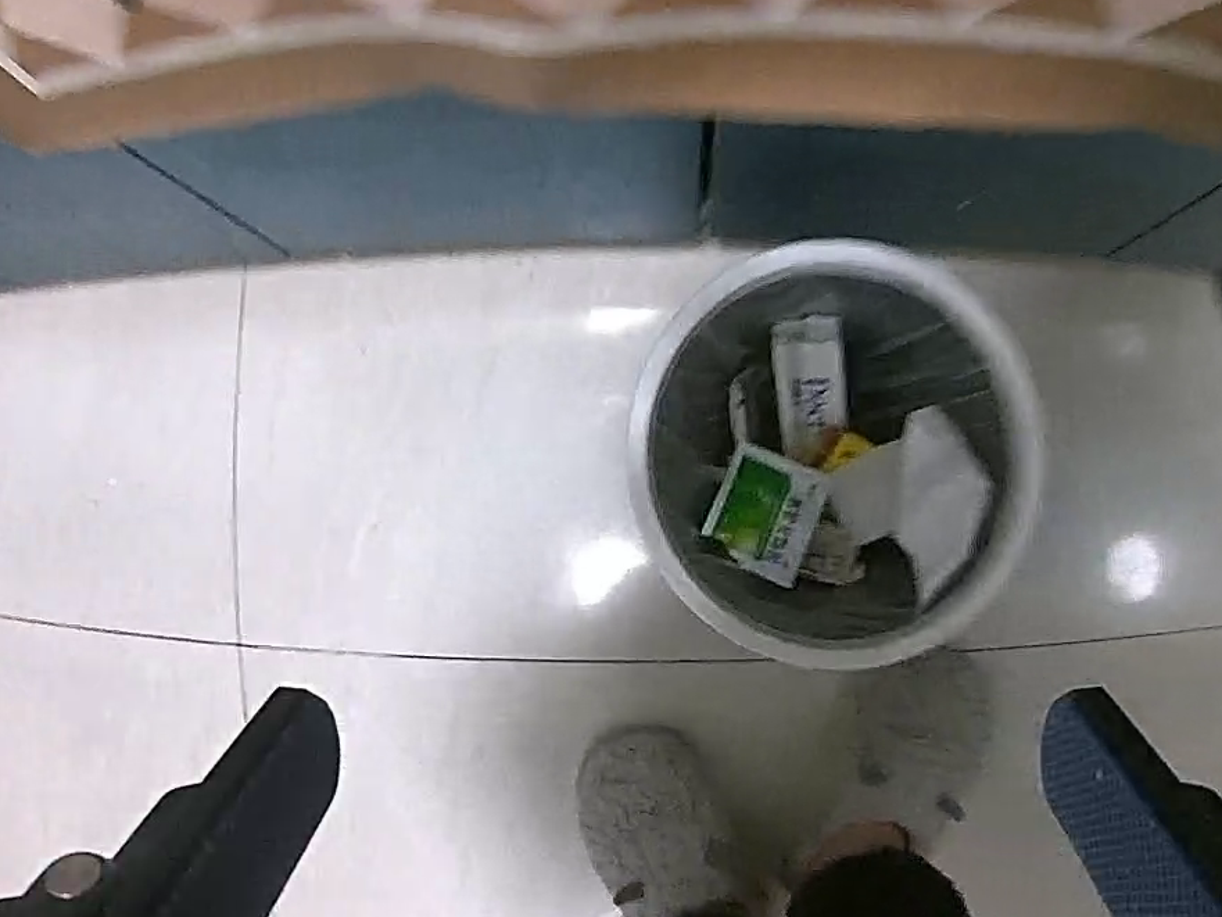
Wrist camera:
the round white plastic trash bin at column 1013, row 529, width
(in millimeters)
245 millimeters.
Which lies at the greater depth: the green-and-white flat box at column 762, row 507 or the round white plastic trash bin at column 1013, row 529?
The green-and-white flat box.
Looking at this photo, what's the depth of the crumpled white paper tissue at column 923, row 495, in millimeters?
510 millimeters.
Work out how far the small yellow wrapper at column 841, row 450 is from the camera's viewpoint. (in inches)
22.7 inches.
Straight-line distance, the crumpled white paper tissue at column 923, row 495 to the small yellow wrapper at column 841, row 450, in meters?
0.082 meters.
